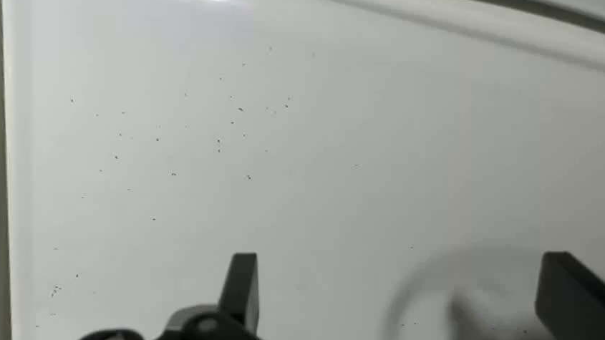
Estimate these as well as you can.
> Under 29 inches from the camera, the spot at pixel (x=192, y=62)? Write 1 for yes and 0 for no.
1
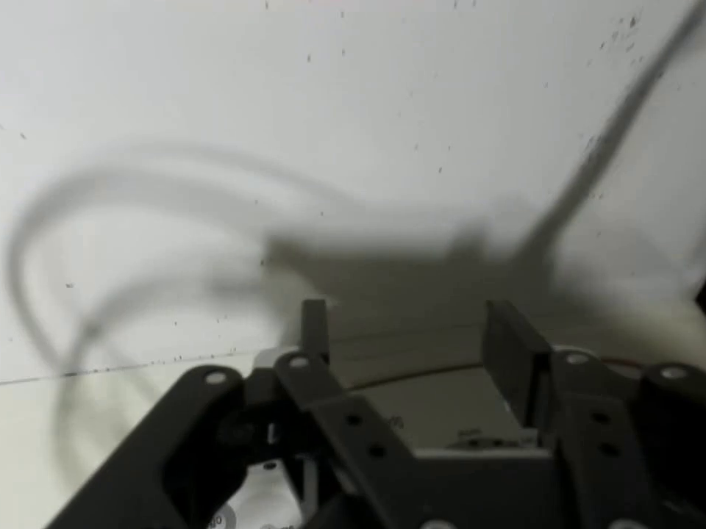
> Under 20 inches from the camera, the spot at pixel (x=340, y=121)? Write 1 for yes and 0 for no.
1
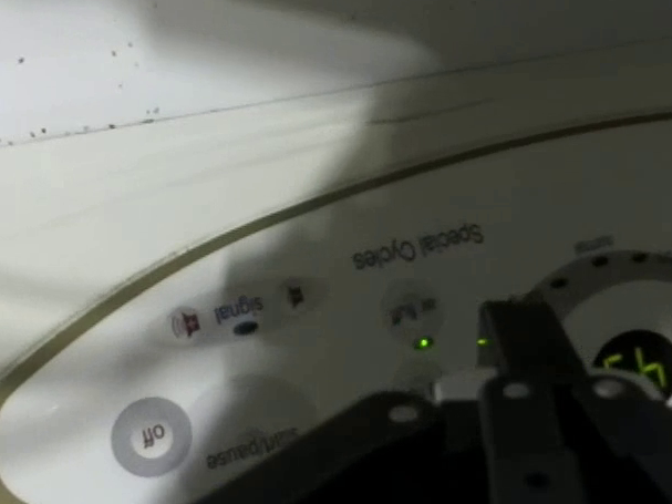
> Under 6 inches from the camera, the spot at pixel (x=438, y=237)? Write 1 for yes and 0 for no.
0
